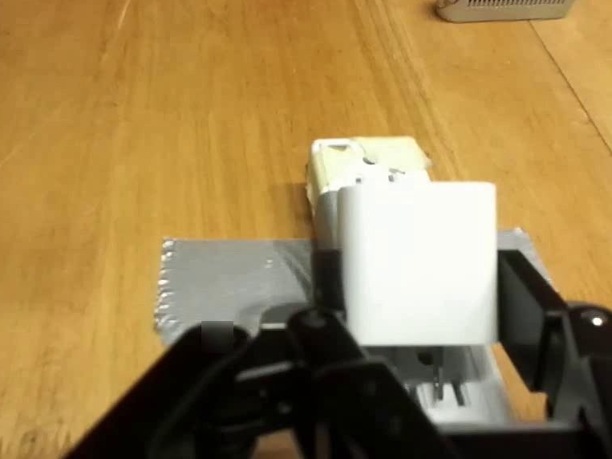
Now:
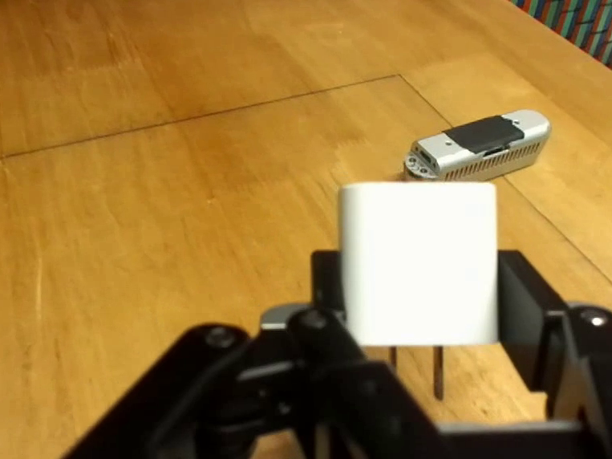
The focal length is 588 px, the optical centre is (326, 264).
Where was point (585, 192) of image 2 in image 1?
[598, 46]
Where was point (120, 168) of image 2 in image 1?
out of view
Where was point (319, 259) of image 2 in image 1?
on the gripper
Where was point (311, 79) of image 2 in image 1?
out of view
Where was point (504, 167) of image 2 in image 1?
[529, 10]
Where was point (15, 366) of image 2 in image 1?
[94, 48]
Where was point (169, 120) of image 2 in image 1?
out of view
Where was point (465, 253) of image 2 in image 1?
moved
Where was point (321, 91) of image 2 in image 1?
out of view
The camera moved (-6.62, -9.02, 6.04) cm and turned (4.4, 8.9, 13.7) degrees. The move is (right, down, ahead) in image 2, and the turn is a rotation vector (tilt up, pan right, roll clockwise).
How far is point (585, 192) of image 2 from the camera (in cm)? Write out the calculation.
Match in image 1: (598, 46)
Lens distortion: small
Without the rotation = (598, 46) rotated by (-4.4, -8.9, -13.7) degrees = (440, 62)
Shift in x = 440 - 585 = -145 px
Pixels from centre = 440 - 326 = 114 px
Depth = (focal length · move right - pixels from centre · move ahead) / shift = (588 · (-6.62) - 114 · 6.04) / (-145) = (-3892.56 - 688.56) / (-145) = -4581.12 / (-145) = 31.6 cm
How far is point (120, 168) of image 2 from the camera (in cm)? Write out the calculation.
Match in image 1: out of view, so can't triangulate
Estimated depth ≈ 31.1 cm
